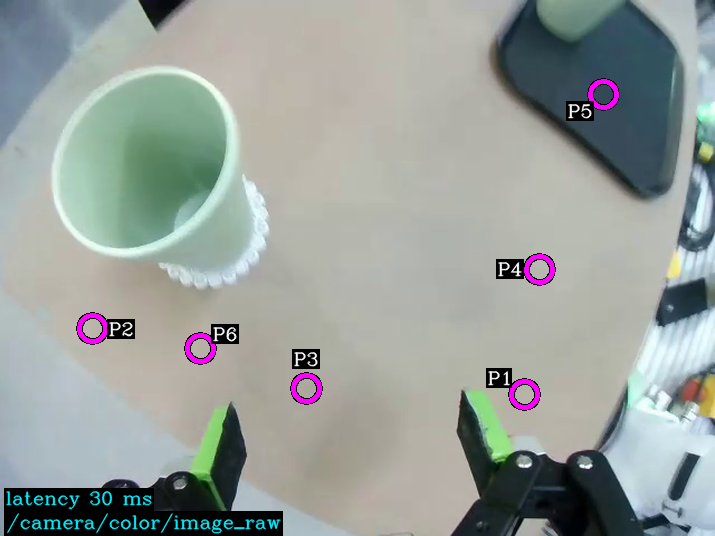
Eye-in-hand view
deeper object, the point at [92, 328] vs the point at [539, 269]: point at [539, 269]
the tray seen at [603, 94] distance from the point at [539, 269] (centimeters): 25
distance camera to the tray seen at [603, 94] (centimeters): 38
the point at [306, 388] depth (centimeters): 29
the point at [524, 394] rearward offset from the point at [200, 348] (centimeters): 4
